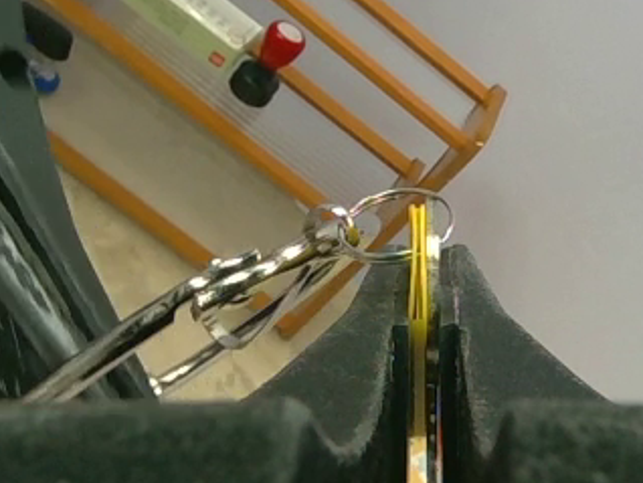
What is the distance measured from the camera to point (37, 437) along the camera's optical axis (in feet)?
0.120

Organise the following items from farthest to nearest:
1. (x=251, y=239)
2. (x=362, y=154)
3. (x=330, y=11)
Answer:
(x=251, y=239) > (x=362, y=154) > (x=330, y=11)

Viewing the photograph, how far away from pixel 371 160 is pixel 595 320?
0.263 metres

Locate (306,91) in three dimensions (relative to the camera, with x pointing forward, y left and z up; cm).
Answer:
(76.3, 1.4, 14.4)

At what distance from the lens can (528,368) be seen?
86 mm

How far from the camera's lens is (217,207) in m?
0.842

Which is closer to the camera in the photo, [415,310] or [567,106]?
[415,310]

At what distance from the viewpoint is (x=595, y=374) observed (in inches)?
29.12

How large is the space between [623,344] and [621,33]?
0.285 m

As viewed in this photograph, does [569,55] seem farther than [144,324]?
Yes

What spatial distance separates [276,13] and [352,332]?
0.808m

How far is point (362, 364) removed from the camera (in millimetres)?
90

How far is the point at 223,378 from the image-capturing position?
0.729 metres

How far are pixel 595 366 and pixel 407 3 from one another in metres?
0.411

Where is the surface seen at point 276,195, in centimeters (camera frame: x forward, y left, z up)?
(89.8, 4.8, 5.3)

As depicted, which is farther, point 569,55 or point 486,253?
point 486,253

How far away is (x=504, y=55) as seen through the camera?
74.2 cm

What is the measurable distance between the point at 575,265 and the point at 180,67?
0.401 metres

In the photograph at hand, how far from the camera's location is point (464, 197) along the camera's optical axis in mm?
805

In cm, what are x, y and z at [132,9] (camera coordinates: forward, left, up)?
(69.9, 16.2, 20.2)

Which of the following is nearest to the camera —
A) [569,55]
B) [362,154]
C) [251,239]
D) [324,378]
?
[324,378]

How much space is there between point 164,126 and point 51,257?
73.2 cm

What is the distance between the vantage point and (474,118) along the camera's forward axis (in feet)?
2.096
